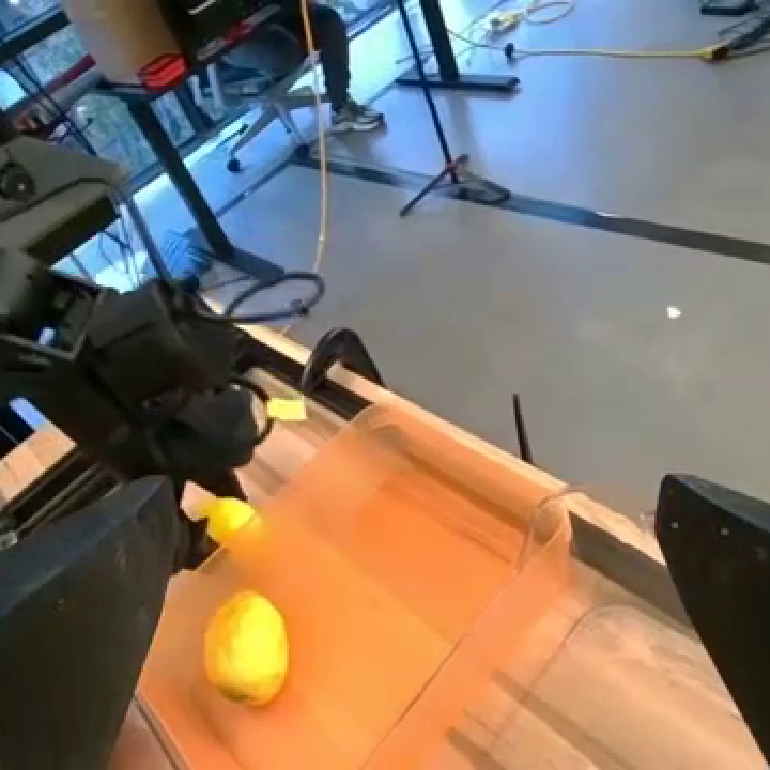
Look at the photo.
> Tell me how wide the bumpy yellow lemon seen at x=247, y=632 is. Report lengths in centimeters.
Around 5.4 cm.
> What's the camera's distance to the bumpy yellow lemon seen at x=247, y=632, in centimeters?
Around 45.0 cm.
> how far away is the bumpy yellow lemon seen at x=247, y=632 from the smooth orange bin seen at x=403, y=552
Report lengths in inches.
Around 4.9 in.
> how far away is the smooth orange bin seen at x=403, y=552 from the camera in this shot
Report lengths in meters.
Around 0.505 m.
